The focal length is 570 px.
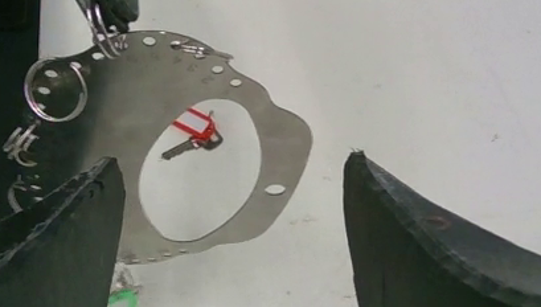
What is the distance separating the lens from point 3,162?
1.386ft

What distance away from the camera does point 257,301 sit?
0.417 m

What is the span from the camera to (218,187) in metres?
0.456

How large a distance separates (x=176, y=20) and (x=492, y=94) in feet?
1.071

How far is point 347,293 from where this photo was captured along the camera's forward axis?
1.437ft

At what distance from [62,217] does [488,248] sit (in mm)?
70

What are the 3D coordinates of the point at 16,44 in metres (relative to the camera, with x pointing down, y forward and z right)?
(-0.095, 0.480, -0.222)

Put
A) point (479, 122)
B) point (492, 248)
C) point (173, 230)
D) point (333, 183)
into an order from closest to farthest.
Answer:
point (492, 248)
point (173, 230)
point (333, 183)
point (479, 122)

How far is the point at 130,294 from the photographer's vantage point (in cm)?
39.3

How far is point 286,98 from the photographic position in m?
0.520

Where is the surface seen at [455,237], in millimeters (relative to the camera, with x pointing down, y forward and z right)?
(13, 94, 29)

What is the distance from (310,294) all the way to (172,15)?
288 mm

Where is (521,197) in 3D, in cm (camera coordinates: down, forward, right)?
(3.8, 52.7, 22.3)

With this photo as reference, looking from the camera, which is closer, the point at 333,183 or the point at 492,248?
the point at 492,248

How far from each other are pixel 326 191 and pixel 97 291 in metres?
0.366

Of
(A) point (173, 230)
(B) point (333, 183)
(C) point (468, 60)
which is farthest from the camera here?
(C) point (468, 60)

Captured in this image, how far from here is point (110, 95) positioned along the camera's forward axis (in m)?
0.202

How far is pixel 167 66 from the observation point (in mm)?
204

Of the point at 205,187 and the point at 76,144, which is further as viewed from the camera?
the point at 205,187

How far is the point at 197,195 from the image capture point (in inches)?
17.64

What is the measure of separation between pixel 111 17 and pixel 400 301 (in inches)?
5.31

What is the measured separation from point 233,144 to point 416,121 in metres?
0.181

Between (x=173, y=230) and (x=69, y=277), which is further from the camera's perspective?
(x=173, y=230)
